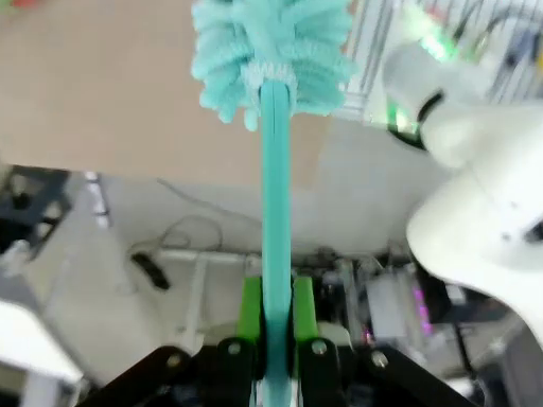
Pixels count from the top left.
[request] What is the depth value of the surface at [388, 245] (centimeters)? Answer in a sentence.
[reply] The surface at [388, 245] is at a depth of 202.5cm.
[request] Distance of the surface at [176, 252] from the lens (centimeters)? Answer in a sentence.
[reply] The surface at [176, 252] appears at a camera distance of 211.1cm.
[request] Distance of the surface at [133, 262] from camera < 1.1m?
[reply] No
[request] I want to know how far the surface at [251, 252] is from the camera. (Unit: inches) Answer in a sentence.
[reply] Measured from the camera, the surface at [251, 252] is 83.1in away.
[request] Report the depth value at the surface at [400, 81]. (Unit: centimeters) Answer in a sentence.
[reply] In camera coordinates, the surface at [400, 81] has a depth of 58.8cm.
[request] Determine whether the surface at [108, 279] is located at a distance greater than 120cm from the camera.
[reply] Yes
